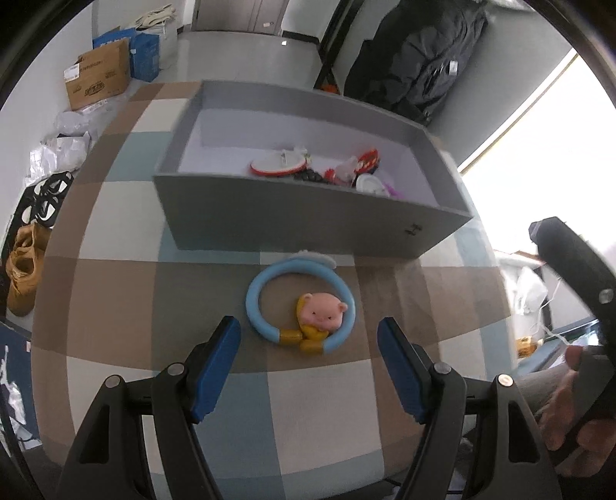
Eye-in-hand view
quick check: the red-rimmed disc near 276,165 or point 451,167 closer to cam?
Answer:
red-rimmed disc near 276,165
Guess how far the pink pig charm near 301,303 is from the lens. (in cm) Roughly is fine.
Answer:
13
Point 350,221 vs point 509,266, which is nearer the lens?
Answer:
point 350,221
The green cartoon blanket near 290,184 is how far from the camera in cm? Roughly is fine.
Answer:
not in this picture
